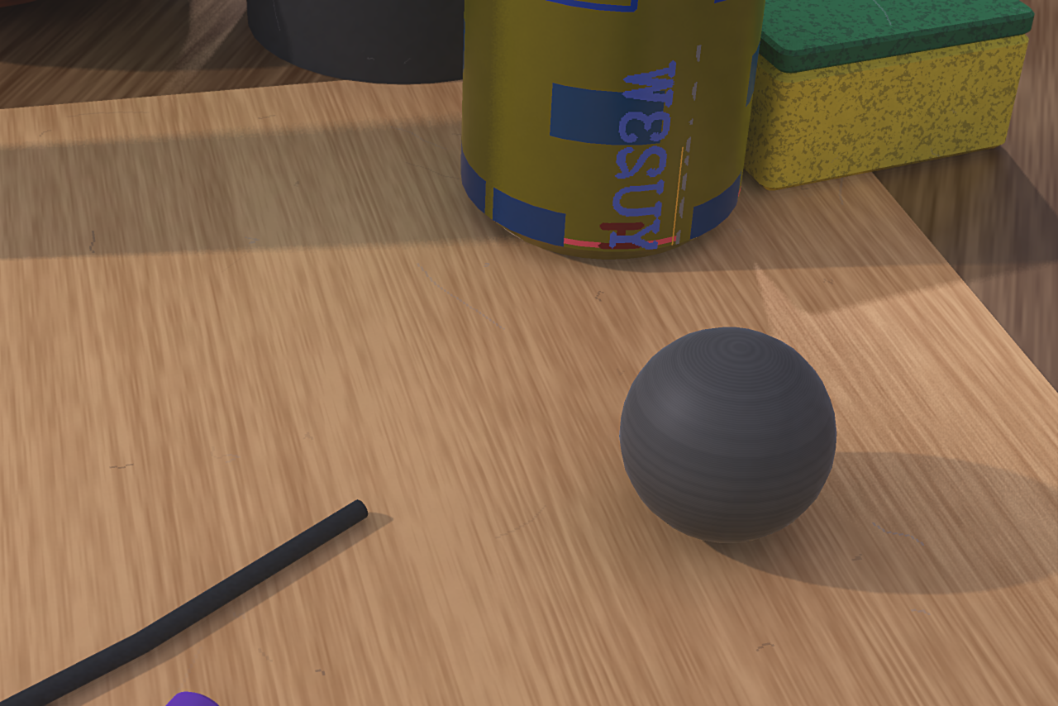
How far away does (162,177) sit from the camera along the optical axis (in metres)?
0.428

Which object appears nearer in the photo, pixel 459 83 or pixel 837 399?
pixel 837 399

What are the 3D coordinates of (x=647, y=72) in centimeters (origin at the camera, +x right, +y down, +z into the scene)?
(2.5, -6.0, 37.2)

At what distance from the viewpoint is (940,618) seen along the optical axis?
1.030 feet

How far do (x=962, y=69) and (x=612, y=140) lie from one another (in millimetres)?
108

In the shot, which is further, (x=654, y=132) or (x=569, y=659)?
(x=654, y=132)

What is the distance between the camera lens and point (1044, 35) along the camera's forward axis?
51.7 centimetres

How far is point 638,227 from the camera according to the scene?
39.5cm

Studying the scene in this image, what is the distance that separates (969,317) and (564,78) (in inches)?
4.19

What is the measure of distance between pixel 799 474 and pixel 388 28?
0.681 ft

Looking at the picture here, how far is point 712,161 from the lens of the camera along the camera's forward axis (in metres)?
0.395

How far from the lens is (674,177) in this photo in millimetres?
390

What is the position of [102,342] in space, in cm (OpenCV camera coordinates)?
(-9.1, -0.2, 37.1)

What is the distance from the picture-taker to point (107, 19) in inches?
19.62

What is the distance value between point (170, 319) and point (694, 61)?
0.126 meters

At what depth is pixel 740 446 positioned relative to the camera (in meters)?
0.303

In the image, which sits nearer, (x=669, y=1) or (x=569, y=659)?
(x=569, y=659)
